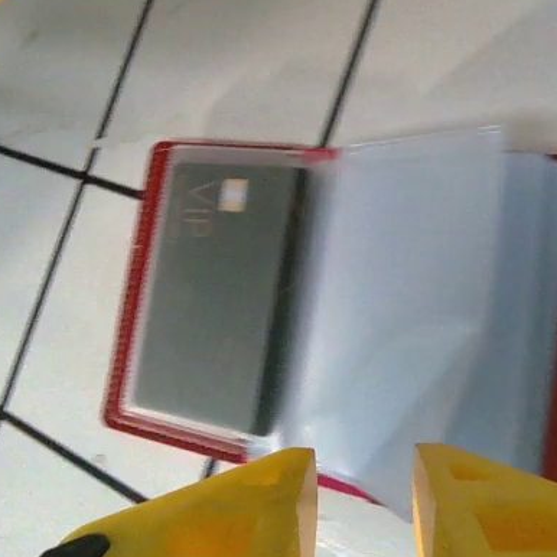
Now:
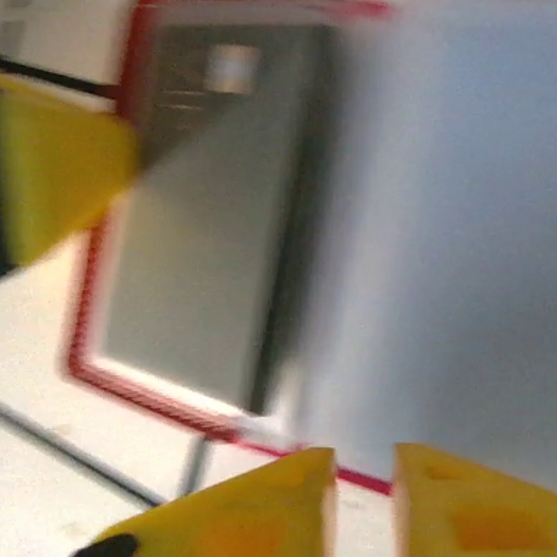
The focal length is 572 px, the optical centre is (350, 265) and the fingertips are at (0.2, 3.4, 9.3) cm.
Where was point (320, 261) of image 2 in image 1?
[298, 326]
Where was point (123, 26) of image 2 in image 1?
[148, 163]
